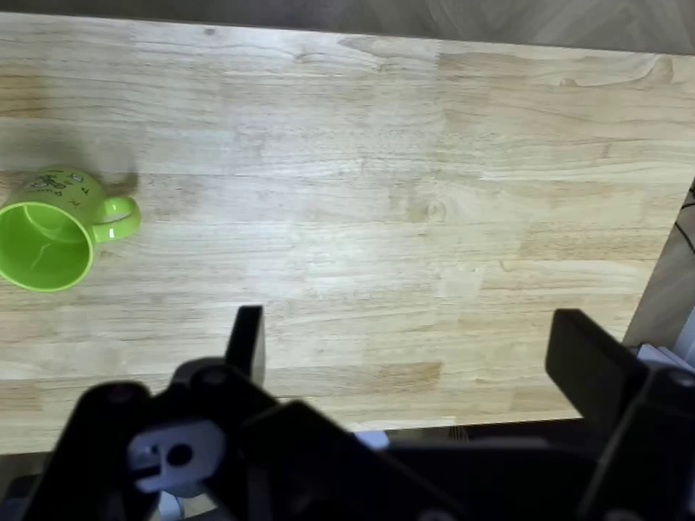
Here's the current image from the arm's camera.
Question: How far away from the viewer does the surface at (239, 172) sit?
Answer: 534 millimeters

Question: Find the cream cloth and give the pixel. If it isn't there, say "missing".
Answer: missing

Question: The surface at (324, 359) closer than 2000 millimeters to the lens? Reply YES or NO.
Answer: YES

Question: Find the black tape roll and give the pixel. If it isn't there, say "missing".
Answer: missing

